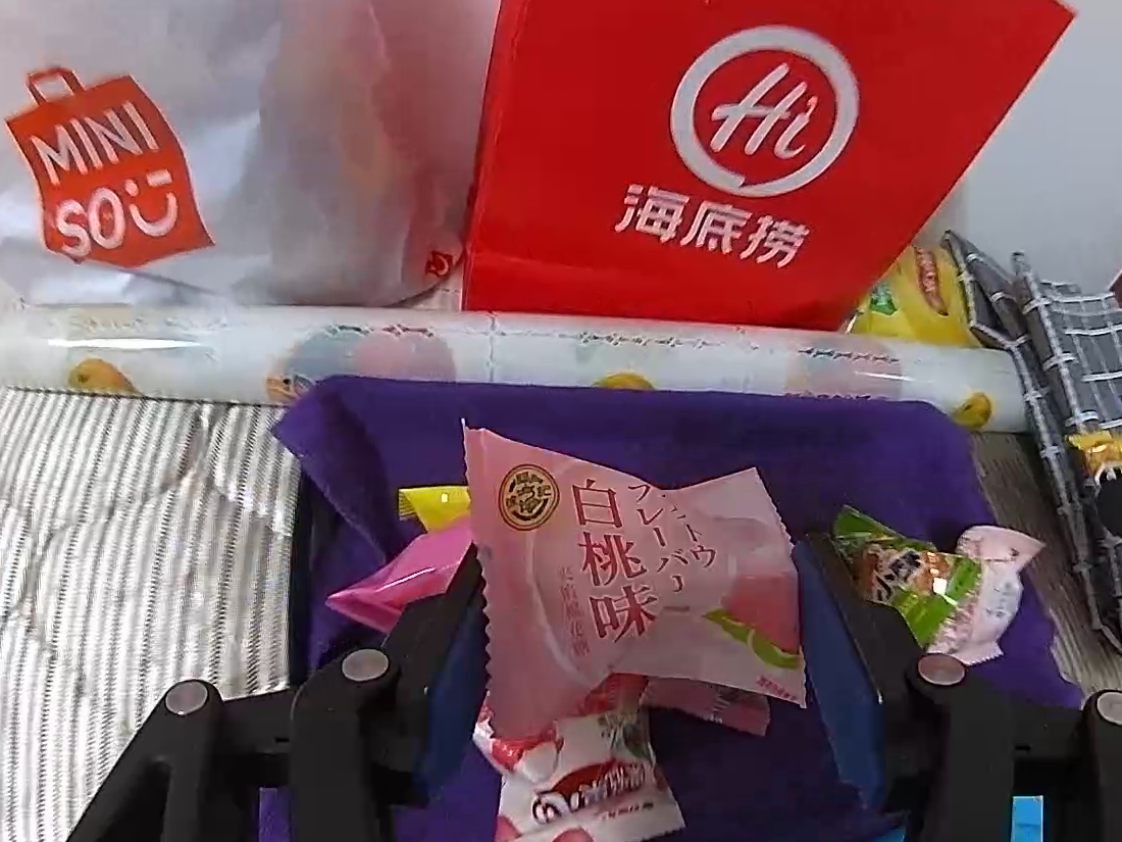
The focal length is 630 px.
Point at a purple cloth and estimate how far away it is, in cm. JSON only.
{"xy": [768, 808], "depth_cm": 20.1}
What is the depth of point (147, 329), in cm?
20.4
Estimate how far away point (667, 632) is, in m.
0.101
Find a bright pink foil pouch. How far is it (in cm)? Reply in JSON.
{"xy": [427, 564], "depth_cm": 17.4}
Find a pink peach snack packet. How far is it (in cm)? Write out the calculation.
Location: (603, 568)
Endpoints: (485, 583), (788, 551)
Size in pixels = √((788 - 485)² + (583 - 551)²) = 305 px
Physical size ≈ 5.3 cm
Depth = focal length × physical size / size in pixels = 630 × 5.3 / 305 = 10.9 cm
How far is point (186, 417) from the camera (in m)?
0.231
